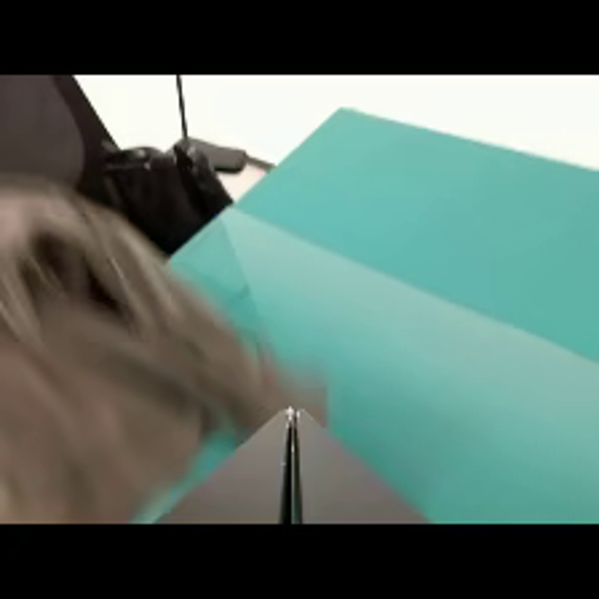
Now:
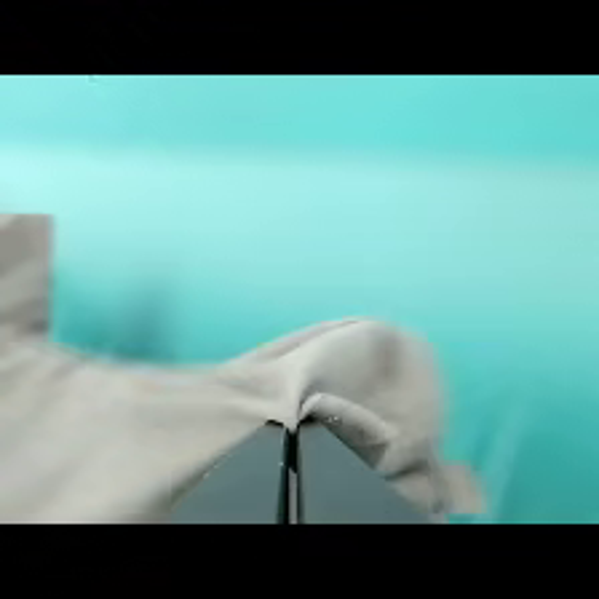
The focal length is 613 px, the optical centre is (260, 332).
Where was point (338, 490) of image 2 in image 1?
on the gripper
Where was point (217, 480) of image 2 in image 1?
on the gripper
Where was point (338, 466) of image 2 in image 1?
on the gripper
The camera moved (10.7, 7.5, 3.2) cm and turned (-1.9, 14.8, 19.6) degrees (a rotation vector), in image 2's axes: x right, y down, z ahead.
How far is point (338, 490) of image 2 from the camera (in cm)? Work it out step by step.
In image 1: it moves with the camera, so can't triangulate
Estimated depth ~ 11.6 cm
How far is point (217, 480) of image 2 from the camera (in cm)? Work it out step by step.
In image 1: it moves with the camera, so can't triangulate
Estimated depth ~ 12.2 cm
